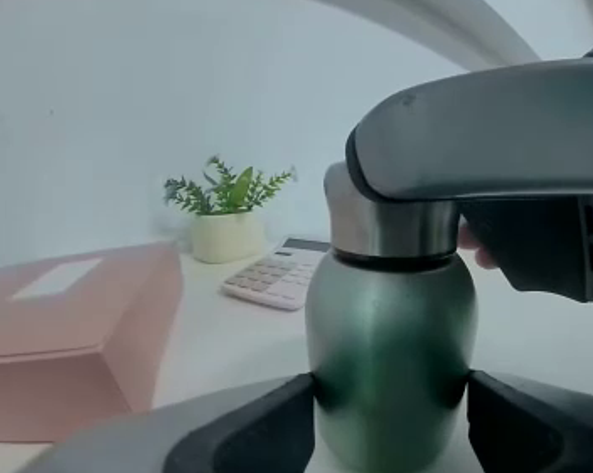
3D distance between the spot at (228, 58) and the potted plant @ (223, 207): 12.0 inches
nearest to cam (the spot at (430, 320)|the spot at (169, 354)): the spot at (430, 320)
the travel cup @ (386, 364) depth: 2.6 inches
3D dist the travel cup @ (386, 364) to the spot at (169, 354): 8.2 inches
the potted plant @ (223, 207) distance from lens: 18.3 inches
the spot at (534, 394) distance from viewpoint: 1.6 inches
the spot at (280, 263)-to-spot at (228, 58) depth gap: 5.3 inches
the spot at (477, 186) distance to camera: 1.6 inches
